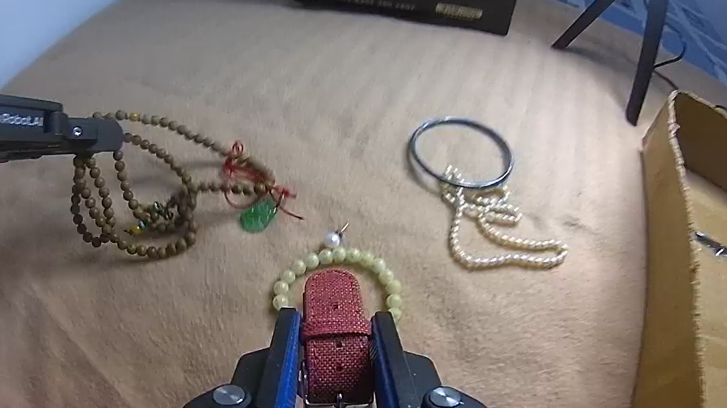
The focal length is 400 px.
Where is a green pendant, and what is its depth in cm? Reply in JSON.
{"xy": [259, 214], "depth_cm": 23.4}
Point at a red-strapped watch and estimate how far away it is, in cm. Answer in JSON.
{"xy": [334, 328], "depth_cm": 10.8}
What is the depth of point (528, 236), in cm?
21.7
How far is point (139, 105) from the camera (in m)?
0.306
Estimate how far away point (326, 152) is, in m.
0.262
